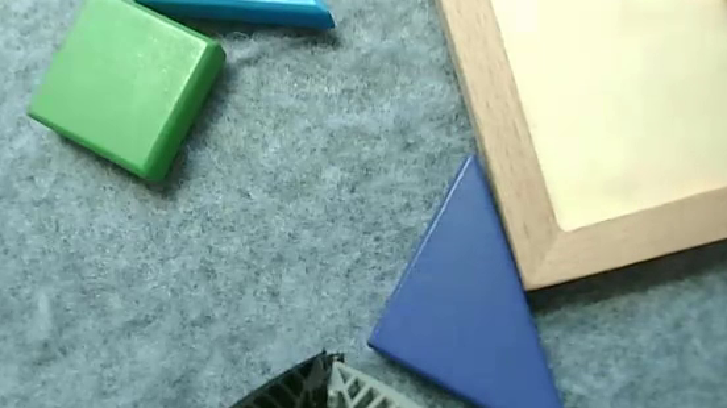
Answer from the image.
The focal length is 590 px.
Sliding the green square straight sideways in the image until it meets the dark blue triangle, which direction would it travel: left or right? right
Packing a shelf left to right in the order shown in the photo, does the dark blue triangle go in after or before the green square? after
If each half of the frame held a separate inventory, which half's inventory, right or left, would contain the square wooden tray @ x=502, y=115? right
